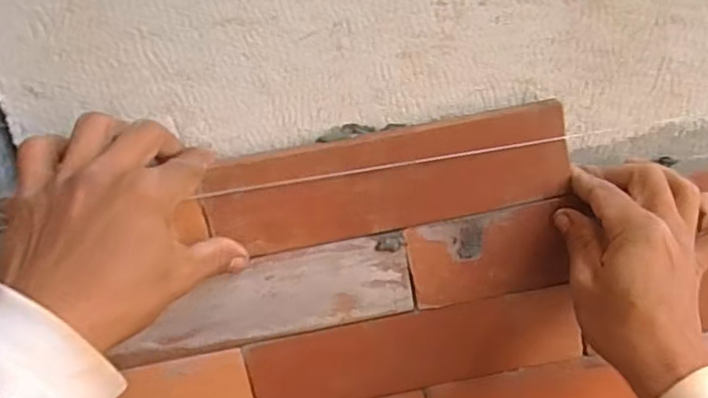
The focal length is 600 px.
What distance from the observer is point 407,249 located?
0.400 metres

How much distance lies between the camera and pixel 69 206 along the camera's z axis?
0.311 meters

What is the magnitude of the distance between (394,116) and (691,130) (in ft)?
0.699

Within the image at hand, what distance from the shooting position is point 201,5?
36.7cm

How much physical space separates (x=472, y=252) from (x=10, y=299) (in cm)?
25.4

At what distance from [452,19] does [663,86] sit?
0.515 ft

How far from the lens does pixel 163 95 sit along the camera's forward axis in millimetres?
386

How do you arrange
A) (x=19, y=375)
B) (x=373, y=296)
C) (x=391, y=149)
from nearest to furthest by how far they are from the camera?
1. (x=19, y=375)
2. (x=391, y=149)
3. (x=373, y=296)

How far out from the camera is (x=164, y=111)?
0.389 metres

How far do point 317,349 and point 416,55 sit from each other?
210 millimetres

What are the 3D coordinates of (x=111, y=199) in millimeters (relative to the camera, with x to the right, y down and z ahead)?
(-117, -1, 310)

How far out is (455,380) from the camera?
43.8 centimetres

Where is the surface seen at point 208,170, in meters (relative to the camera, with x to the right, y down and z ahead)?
(-0.085, -0.018, 0.371)

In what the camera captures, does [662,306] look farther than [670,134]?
No

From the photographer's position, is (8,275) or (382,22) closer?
(8,275)

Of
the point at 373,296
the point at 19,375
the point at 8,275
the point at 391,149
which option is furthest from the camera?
the point at 373,296

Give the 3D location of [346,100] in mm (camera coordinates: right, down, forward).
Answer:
(-4, -65, 390)

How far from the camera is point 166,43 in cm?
37.6

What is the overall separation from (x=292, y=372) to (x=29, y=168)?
0.208 meters

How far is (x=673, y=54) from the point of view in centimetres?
37.8

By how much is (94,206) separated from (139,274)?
3.9cm

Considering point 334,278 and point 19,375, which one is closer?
point 19,375

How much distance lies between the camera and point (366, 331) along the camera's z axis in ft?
1.378
